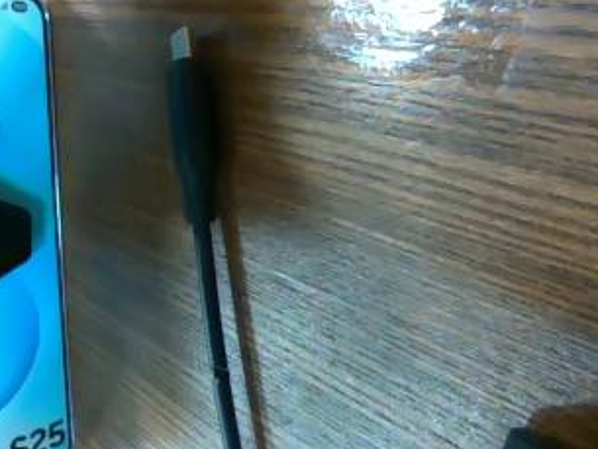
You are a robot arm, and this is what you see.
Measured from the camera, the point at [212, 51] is 0.129 metres away.
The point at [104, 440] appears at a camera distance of 0.184 metres.
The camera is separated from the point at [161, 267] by 0.152 metres.
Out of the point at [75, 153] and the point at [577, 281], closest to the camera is the point at [577, 281].
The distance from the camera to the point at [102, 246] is 0.168 metres.
